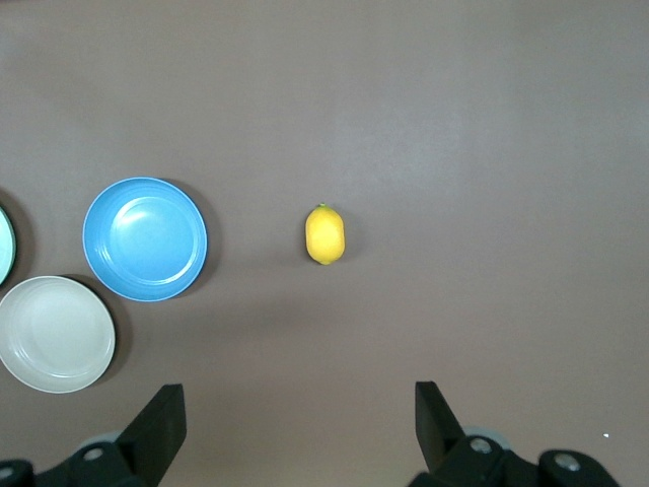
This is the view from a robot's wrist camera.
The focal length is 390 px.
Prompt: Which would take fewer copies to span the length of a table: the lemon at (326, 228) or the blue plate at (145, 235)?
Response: the blue plate

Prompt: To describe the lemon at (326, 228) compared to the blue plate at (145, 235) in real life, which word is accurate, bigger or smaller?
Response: smaller

